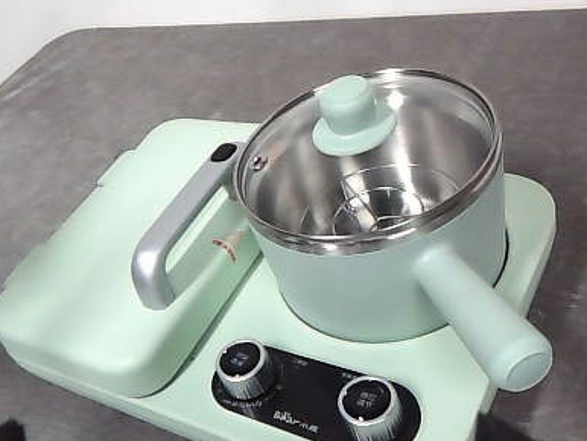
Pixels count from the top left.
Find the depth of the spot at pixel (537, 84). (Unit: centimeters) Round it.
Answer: 66
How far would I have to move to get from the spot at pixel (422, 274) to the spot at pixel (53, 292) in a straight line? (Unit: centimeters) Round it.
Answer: 27
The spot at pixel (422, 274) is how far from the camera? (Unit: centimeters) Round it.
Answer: 37
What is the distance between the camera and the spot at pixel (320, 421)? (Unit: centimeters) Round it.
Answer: 39
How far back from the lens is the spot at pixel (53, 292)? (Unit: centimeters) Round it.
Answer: 49
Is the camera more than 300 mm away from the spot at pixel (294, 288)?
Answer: yes
